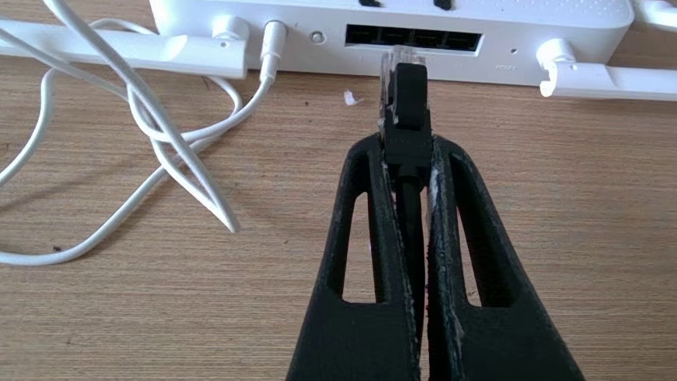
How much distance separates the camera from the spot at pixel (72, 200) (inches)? I'd say 6.8 inches.
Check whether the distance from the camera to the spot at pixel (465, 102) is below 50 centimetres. Yes.
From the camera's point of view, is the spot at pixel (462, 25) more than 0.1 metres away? Yes.
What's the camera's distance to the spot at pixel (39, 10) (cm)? I'd estimate 23.1 centimetres.
